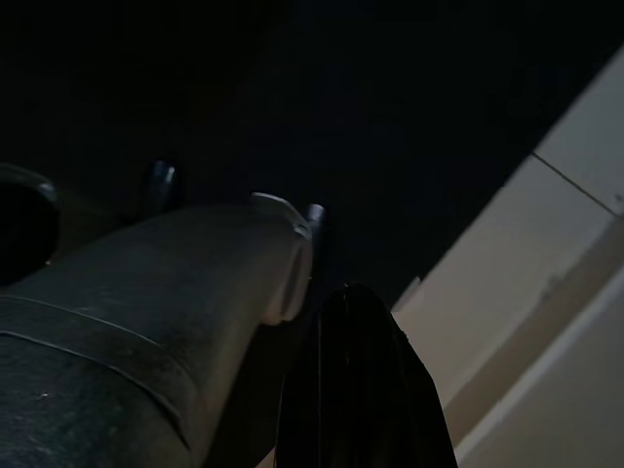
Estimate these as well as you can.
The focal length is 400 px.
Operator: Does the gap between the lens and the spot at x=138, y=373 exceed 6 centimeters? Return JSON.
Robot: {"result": true}
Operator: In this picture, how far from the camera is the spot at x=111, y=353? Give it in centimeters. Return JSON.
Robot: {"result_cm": 10.2}
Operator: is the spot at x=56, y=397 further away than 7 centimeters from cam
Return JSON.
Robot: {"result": true}
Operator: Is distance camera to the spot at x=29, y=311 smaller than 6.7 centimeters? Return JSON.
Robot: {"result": false}
